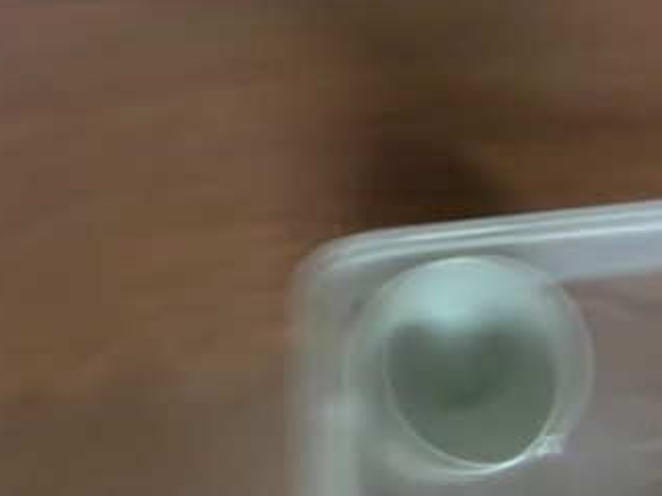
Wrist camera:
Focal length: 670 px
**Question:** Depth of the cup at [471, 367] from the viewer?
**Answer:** 32.6 centimetres

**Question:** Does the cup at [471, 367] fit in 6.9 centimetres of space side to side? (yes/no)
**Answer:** no

